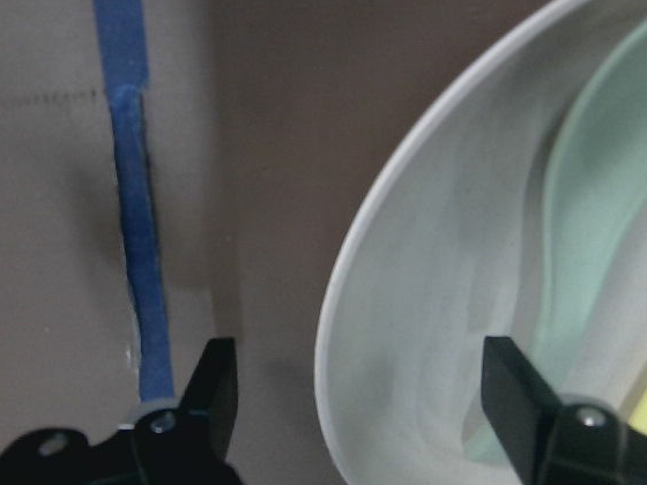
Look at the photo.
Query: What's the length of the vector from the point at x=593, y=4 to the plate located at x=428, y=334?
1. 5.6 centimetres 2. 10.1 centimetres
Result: 2
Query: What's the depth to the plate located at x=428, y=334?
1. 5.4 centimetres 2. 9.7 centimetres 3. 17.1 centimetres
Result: 3
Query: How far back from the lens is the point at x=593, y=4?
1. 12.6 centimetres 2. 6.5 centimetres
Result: 1
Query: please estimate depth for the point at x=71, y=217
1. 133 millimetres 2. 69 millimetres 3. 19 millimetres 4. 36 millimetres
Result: 1
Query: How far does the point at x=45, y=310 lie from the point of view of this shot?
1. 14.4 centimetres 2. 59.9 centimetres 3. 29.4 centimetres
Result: 1
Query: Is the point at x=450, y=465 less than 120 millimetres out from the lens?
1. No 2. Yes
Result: 1
